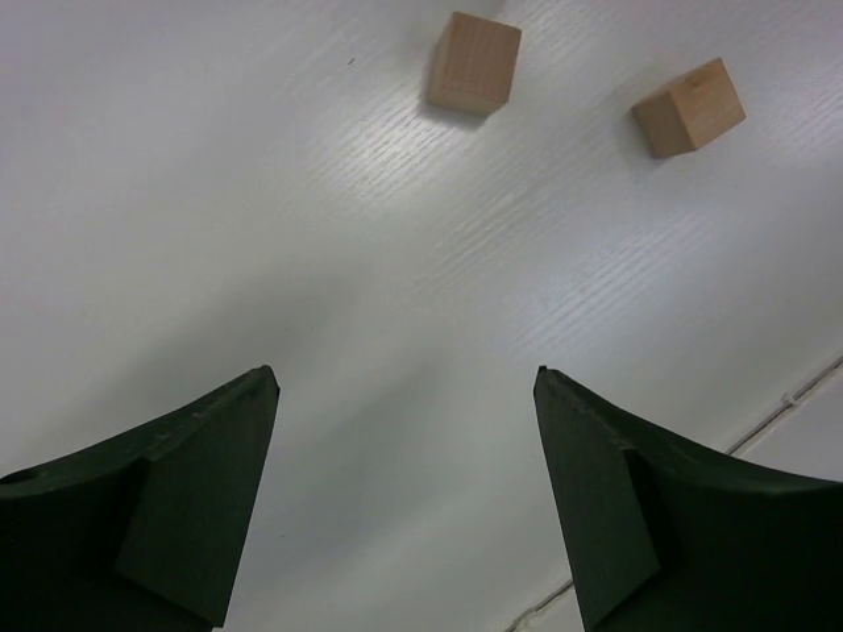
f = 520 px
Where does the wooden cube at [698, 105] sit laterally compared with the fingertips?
Right 12.8 centimetres

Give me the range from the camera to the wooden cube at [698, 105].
22.6 centimetres

